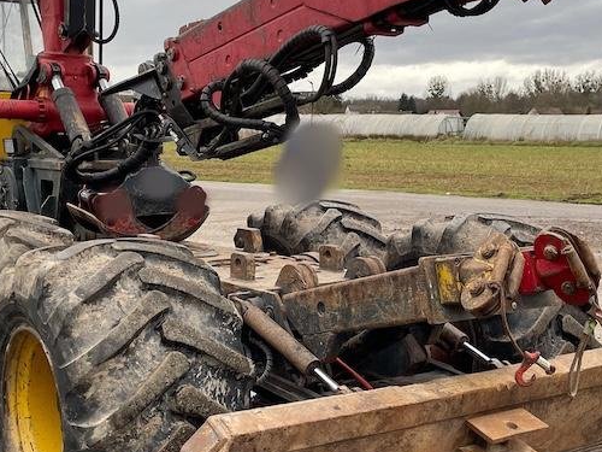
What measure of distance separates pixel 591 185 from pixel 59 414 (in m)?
21.7

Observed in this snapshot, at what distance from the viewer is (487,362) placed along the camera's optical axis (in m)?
4.48

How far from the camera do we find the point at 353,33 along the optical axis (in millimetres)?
4141

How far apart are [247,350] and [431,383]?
0.80 meters

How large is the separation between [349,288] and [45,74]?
325 cm

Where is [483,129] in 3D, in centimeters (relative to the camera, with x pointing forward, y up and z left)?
(3714, 363, -689)

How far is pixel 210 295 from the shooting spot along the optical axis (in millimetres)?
3652

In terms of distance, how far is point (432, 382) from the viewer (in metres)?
3.72

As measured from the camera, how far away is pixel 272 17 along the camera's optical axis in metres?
4.38

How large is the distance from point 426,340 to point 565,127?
26.6ft

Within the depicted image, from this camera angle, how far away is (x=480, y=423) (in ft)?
12.1

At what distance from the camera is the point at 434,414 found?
3603 millimetres

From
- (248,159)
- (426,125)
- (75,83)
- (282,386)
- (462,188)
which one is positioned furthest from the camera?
(426,125)

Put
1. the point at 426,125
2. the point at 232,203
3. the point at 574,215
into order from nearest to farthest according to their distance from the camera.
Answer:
the point at 574,215 < the point at 232,203 < the point at 426,125

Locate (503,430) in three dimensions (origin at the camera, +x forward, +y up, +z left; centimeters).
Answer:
(367, -76, -76)

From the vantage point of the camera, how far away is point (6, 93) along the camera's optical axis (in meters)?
7.14

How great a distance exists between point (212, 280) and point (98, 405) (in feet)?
2.17

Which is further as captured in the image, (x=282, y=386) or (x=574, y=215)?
(x=574, y=215)

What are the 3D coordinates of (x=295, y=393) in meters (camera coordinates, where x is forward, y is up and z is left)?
(4.34, -0.73, 0.02)

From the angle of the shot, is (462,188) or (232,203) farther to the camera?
(462,188)

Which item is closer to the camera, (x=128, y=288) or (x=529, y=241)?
(x=128, y=288)

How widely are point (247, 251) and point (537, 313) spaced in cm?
207

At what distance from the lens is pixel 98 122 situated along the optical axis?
6471 millimetres
